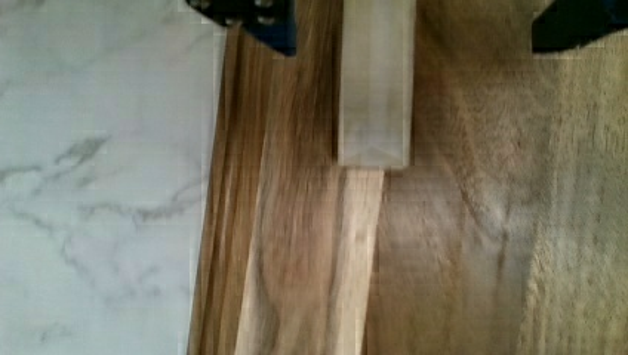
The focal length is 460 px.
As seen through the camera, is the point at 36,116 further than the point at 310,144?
Yes

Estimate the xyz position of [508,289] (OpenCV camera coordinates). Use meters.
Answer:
(0.089, 0.056, 0.219)

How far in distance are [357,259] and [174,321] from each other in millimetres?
116

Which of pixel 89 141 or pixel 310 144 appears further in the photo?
pixel 89 141

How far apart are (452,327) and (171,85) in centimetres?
20.1

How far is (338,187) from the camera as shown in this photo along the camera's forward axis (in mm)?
233

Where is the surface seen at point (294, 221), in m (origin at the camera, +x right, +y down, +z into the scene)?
(-0.014, 0.025, 0.237)

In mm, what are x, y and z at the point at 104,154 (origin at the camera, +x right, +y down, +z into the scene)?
(-129, -11, 273)

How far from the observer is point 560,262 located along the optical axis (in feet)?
0.70

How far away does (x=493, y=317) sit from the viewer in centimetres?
22.0

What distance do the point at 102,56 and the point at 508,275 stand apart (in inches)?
10.05

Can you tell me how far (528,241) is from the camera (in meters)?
0.22

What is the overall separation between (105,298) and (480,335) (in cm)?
21.1

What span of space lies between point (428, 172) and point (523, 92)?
0.06 meters

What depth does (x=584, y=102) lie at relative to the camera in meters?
0.21

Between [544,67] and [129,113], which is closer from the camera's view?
[544,67]

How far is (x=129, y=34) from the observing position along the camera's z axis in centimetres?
27.0

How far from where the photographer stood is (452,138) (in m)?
0.22

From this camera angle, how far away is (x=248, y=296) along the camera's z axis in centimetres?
24.2

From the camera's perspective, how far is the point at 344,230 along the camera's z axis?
0.23 m

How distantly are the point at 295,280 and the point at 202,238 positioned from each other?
0.186ft
